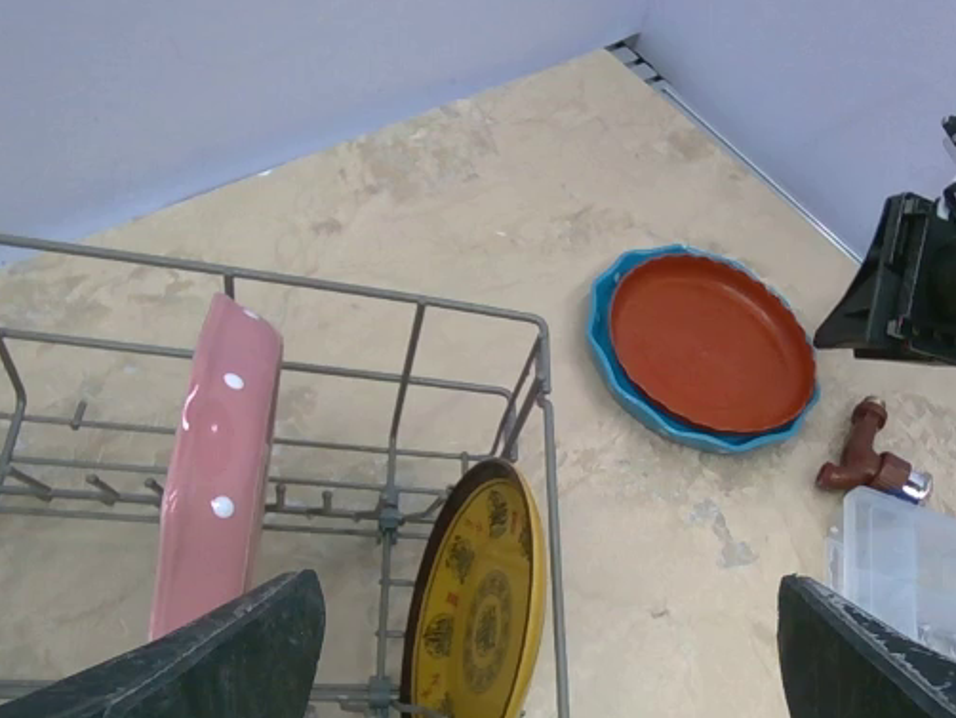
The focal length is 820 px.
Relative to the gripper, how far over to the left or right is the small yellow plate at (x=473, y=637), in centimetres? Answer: left: 4.7 centimetres
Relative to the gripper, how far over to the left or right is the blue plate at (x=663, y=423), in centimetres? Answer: right: 6.1 centimetres
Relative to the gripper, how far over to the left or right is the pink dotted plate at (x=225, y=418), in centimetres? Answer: left: 10.9 centimetres
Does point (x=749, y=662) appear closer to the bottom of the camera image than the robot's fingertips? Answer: yes
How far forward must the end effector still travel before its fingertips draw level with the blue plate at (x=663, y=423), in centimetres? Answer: 33.1 centimetres
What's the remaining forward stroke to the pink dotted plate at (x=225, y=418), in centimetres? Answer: 10.3 centimetres
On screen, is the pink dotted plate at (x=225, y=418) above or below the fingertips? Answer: above
